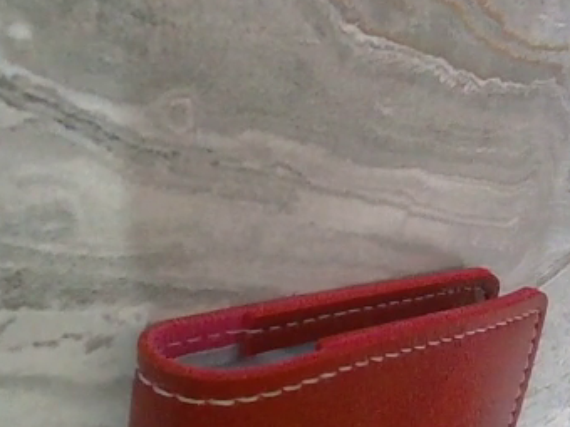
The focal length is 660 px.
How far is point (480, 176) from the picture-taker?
0.368 feet

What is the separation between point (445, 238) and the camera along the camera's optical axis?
0.111 metres

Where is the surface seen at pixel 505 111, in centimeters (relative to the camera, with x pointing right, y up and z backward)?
(3.7, 1.7, -11.0)

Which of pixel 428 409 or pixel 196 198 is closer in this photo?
pixel 196 198

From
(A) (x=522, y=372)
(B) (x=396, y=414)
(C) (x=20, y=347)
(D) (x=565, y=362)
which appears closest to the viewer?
(C) (x=20, y=347)

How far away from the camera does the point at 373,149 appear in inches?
3.58

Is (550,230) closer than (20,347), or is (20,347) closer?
(20,347)

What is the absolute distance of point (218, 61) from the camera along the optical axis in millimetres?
70

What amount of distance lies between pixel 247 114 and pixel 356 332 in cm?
3.1

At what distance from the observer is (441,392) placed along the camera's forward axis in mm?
96

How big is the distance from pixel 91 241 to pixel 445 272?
65 mm

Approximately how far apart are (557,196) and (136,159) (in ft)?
0.327

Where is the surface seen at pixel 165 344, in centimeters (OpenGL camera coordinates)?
(-1.3, -1.5, -7.5)

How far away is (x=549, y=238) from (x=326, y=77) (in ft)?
0.270

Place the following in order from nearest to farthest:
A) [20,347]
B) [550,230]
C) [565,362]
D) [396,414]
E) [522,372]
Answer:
[20,347] < [396,414] < [522,372] < [550,230] < [565,362]

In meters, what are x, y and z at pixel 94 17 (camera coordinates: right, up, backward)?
(-0.016, 0.017, -0.060)

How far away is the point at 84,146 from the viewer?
0.063 m

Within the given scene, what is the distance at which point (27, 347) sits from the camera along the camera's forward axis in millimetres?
66

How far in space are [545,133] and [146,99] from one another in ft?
0.277

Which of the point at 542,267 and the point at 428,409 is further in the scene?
the point at 542,267

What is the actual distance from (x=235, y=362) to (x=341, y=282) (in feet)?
0.072

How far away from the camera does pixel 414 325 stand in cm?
8.7

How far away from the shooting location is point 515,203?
0.407 feet
